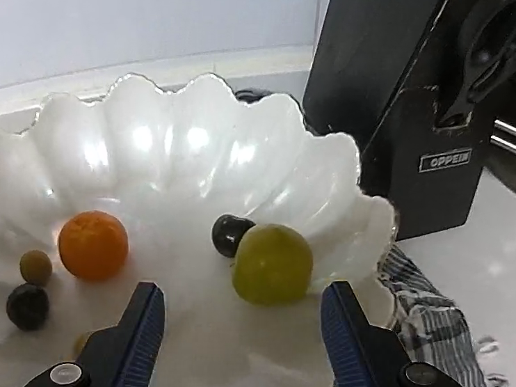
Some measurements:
1. If the gripper were lined up over the black knife block at (384, 60) but meant to reach the green fruit at (272, 267), which way should it shift in the image, right or left?
(a) right
(b) left
b
2. After a left-right flip of the picture, where would the black knife block at (384, 60) sit relative to the green fruit at (272, 267): right or left?
(a) right
(b) left
b
